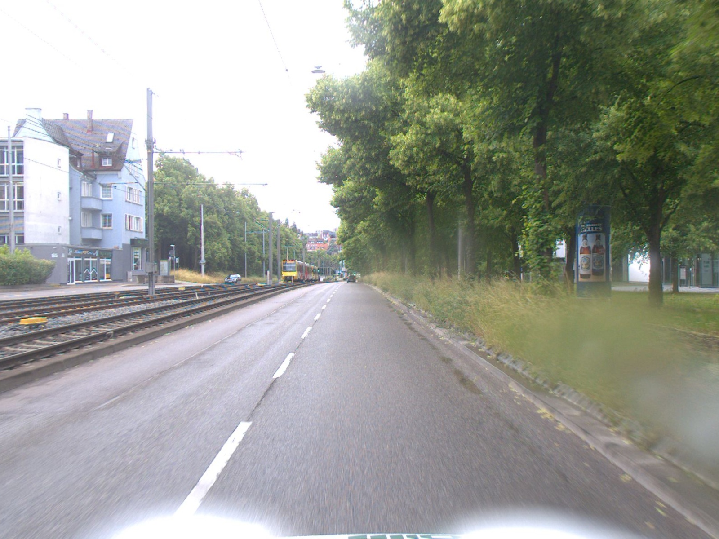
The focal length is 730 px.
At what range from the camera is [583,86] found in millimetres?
13365

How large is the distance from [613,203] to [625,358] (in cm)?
2400

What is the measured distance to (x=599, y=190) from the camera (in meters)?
28.1

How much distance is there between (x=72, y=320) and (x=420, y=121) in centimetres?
1132

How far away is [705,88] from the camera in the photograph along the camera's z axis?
16.6 metres

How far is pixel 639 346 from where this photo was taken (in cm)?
681

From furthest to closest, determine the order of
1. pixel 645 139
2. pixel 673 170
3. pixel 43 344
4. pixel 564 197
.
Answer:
pixel 564 197 → pixel 673 170 → pixel 645 139 → pixel 43 344

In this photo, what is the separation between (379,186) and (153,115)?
13980 millimetres

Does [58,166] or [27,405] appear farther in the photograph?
[58,166]

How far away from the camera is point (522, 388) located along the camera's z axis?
9071 millimetres

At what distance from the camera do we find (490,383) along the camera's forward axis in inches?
382

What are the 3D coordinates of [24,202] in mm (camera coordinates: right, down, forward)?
(-30331, -5756, 65987)

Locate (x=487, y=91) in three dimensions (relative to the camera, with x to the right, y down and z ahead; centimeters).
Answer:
(259, -343, 1461)

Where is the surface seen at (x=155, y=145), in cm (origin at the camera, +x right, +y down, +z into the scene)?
(-1116, -648, 3986)

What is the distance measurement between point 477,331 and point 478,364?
10.6ft

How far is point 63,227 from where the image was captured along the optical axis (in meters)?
70.9

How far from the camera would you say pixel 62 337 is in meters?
15.4

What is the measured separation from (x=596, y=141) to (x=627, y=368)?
1626 centimetres

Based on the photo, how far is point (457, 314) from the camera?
54.3 ft

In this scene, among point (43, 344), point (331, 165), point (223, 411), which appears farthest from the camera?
point (331, 165)

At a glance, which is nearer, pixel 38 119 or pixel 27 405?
pixel 27 405

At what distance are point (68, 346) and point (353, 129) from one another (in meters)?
12.5

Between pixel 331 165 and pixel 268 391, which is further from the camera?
pixel 331 165
